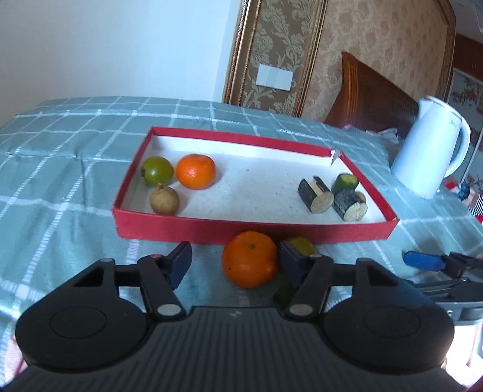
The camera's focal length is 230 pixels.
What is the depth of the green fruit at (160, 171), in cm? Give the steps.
True span ≈ 3.6 cm
Opposite edges: (140, 171), (174, 171)
Span in the image = 174 - 140 = 34 px
Depth = focal length · true span / span in the image = 230 · 3.6 / 34 = 24.4 cm
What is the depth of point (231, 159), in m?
0.33
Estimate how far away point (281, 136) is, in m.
0.47
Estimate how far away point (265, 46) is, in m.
0.75
